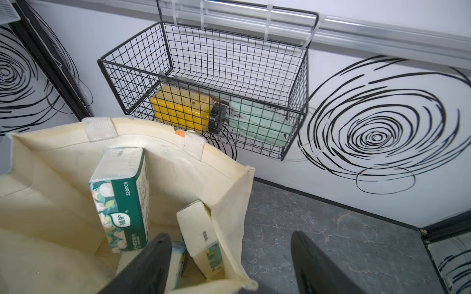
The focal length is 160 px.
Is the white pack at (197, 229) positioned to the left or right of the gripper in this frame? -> left
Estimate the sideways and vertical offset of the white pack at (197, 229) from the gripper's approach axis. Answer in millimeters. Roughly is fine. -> 62 left, 176 down
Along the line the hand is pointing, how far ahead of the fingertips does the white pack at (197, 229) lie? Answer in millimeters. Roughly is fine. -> 145
